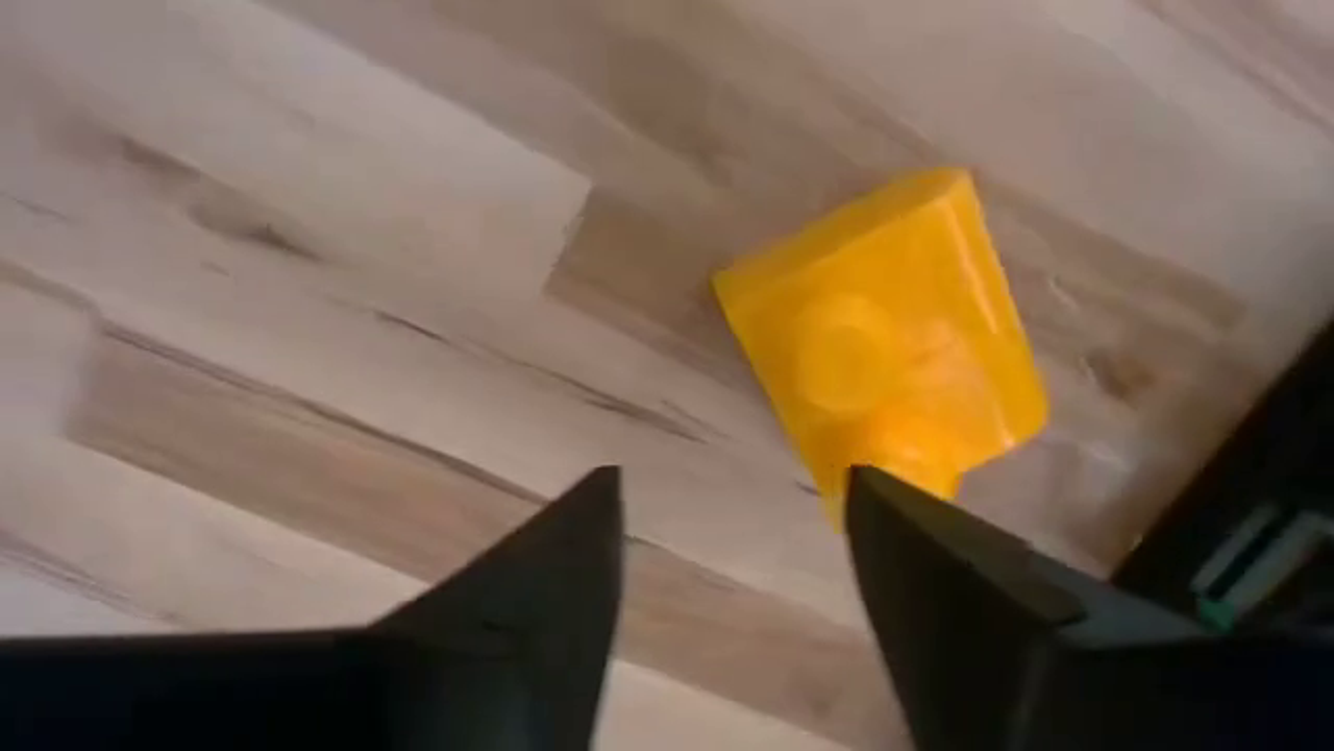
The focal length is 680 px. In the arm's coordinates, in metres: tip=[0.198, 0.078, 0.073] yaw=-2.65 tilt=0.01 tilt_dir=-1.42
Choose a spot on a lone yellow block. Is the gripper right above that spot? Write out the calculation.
Lone yellow block: pixel (886, 332)
Where the gripper would land: (717, 338)
Error right in the image ≈ 0.034 m
Error up in the image ≈ 0.013 m
Image right, in the arm's axes = (cos(yaw), sin(yaw)) = (cos(-2.65), sin(-2.65)) = (-0.882, -0.472)
Image up, in the arm's axes = (-sin(yaw), cos(yaw)) = (0.472, -0.882)
Move = error right × image right + error up × image up = 0.034 × (-0.882, -0.472) + 0.013 × (0.472, -0.882) = (-0.024, -0.028) m
Goal = tip + move = (0.198, 0.078) + (-0.024, -0.028) = (0.174, 0.050) m
Length of the move = √((-0.024)² + (-0.028)²) = 0.037 m
Lined up (within 0.02 m)? 0.037 ≥ 0.02, so no
